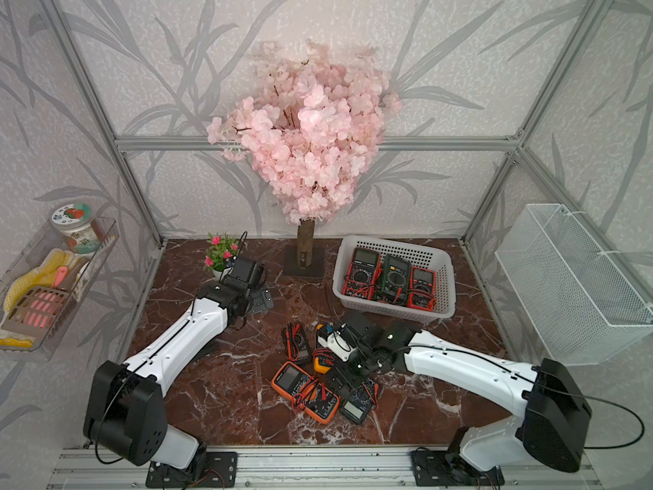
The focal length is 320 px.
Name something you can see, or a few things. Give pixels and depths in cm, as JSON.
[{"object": "red ANENG DT9205A multimeter", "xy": [362, 279], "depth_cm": 100.3}, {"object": "small black clamp multimeter", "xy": [296, 347], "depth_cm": 90.6}, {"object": "large green multimeter", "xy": [395, 271], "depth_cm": 104.0}, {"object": "aluminium front rail", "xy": [276, 465], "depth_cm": 76.6}]
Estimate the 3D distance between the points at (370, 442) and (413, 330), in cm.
38.4
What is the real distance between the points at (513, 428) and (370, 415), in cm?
37.7
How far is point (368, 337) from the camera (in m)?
0.63
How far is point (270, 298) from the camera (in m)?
0.82
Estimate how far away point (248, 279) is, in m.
0.67
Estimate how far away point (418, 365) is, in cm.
54.3
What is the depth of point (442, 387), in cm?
88.4
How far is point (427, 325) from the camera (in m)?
1.00
